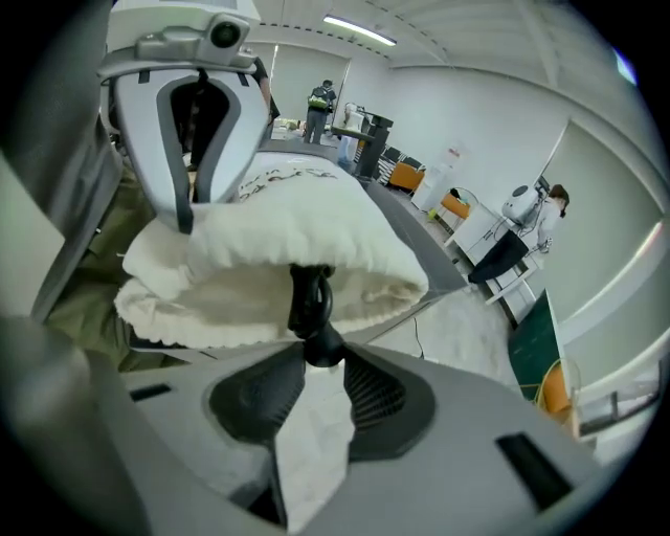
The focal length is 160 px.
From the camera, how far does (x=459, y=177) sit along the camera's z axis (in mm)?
1849

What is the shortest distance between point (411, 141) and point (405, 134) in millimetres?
279

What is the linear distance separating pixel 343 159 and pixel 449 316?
1.466 m

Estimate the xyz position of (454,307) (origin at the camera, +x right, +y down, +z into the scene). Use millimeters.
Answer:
(1227, 385, 1228)

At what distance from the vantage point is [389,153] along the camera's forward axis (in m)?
2.979

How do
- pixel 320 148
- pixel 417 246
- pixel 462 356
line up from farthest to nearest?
pixel 462 356 → pixel 320 148 → pixel 417 246

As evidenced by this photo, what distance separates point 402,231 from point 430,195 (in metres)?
2.703

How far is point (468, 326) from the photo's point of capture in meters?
1.125

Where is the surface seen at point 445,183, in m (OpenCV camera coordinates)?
(1.934, -1.341, 2.013)

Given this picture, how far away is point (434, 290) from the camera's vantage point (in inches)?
8.11

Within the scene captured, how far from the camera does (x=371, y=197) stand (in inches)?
14.00

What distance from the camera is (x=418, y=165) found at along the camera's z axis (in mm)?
2437

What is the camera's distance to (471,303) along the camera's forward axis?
4.322 feet

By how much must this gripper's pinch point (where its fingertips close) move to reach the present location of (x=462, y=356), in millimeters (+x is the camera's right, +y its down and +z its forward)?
(1098, 664, 818)

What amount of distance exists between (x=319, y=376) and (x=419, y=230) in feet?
2.637

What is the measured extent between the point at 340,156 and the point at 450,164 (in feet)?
8.337

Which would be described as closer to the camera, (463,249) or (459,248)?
(463,249)

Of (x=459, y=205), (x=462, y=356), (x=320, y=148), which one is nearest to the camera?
(x=320, y=148)

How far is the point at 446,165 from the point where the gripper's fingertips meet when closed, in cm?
296.0

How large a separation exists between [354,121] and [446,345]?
1.478 m

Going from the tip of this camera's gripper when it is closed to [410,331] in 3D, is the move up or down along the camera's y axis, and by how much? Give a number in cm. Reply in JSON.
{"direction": "down", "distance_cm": 40.5}

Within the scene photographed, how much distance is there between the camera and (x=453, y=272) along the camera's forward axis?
247 millimetres

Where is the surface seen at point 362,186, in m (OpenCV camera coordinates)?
(0.099, -0.212, 0.386)

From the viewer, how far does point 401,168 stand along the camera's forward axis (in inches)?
90.20

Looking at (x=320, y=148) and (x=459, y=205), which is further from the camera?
(x=459, y=205)
